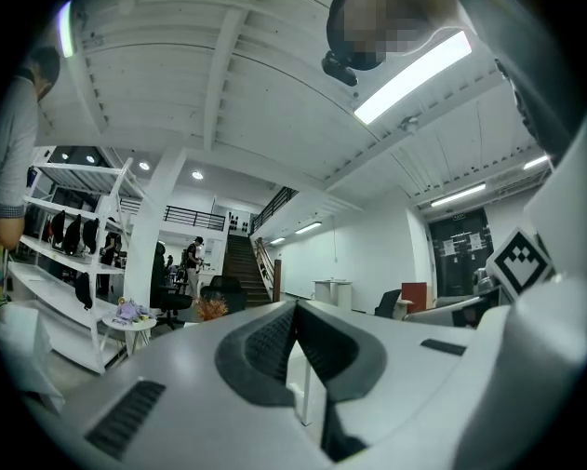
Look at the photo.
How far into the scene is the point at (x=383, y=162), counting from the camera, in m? 1.796 m
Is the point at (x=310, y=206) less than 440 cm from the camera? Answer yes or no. yes
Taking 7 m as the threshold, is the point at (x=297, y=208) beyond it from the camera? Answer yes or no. no
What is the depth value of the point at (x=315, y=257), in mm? 4257 mm
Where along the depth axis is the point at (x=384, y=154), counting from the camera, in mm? 1422 mm
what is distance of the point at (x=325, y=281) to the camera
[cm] 309.3 cm
